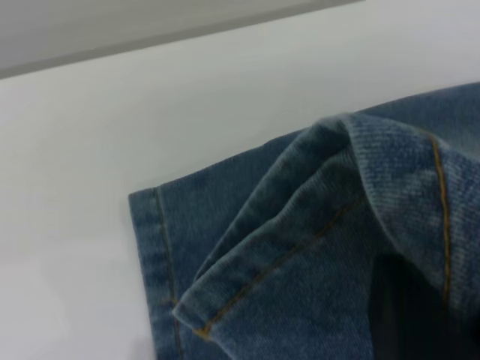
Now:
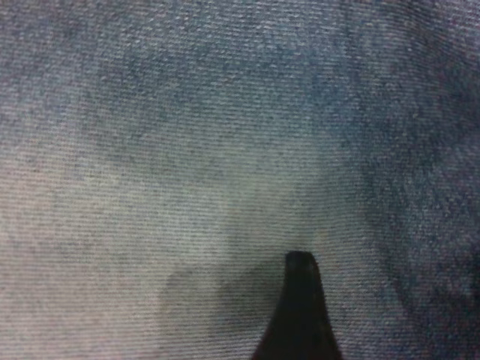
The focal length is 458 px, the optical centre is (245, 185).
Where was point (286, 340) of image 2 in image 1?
on the gripper
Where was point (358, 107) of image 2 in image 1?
out of view
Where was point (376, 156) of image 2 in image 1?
out of view
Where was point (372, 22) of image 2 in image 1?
out of view
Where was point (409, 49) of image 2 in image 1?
out of view
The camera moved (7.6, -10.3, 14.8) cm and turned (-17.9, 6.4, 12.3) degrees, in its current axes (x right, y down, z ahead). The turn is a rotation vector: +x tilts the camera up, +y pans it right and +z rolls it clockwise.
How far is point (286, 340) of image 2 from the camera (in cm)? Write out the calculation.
In image 1: it moves with the camera, so can't triangulate
Depth ≈ 8.4 cm
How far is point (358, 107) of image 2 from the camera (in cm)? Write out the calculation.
In image 1: out of view, so can't triangulate
Depth ≈ 12.6 cm
